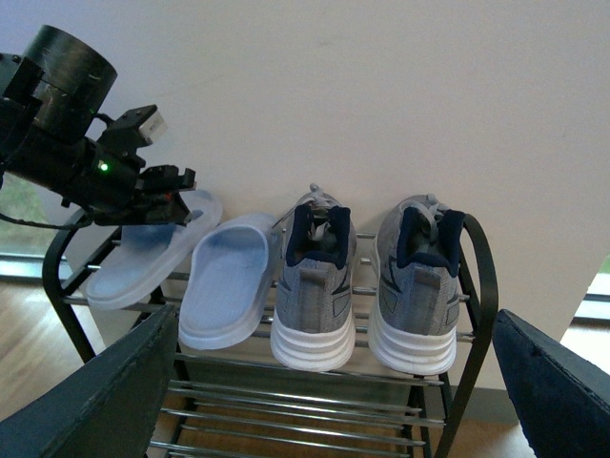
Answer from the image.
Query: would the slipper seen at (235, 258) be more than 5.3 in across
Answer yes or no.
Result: no
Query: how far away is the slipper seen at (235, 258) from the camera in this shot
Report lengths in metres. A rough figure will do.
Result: 0.52 m
